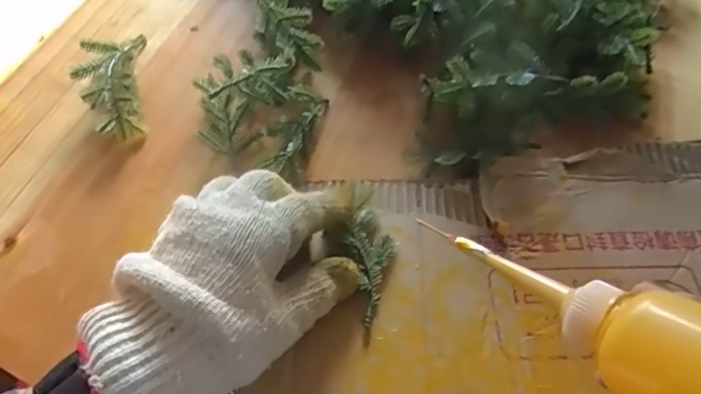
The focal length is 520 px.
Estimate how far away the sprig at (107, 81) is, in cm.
40.7
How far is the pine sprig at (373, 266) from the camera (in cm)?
31.5
